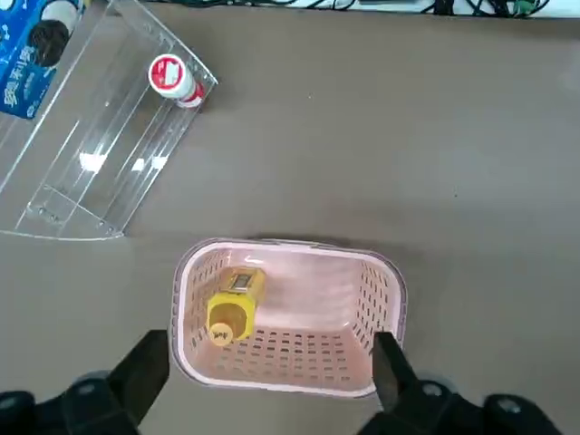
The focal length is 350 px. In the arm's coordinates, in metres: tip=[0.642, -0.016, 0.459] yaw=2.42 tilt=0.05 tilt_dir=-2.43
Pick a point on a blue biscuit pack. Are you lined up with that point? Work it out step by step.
Blue biscuit pack: at (37, 27)
Spot straight below the gripper: (287, 245)
Error right in the image: about -0.247 m
Error up in the image: about 0.232 m
Image right, in the arm's axes = (cos(yaw), sin(yaw)) = (cos(2.42), sin(2.42)) = (-0.751, 0.661)
Image up, in the arm's axes = (-sin(yaw), cos(yaw)) = (-0.661, -0.751)
Move = error right * image right + error up * image up = -0.247 * (-0.751, 0.661) + 0.232 * (-0.661, -0.751) = (0.032, -0.337) m
Target = tip + move = (0.642, -0.016) + (0.032, -0.337) = (0.674, -0.353) m
Length of the move = sqrt(0.032^2 + (-0.337)^2) = 0.339 m
Lined up (within 0.02 m)? 0.339 >= 0.02, so no
